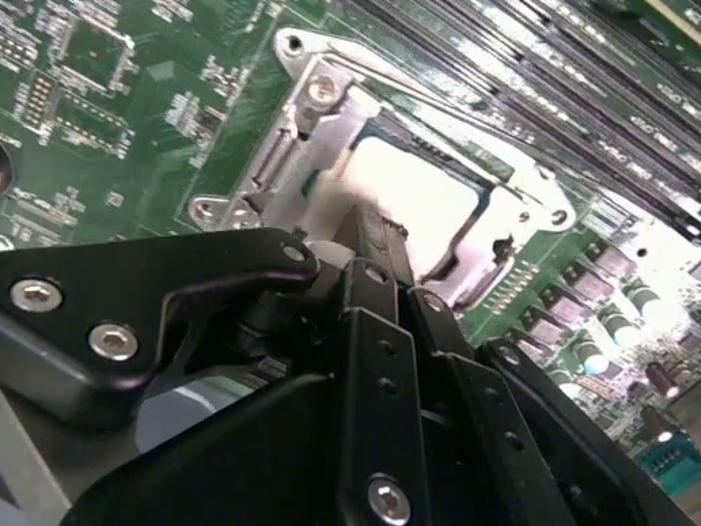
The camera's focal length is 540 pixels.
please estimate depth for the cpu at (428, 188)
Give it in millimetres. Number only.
157

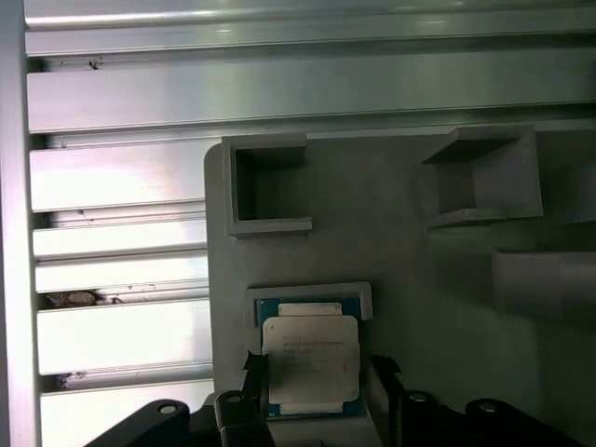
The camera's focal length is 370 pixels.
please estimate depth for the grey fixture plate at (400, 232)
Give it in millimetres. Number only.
182

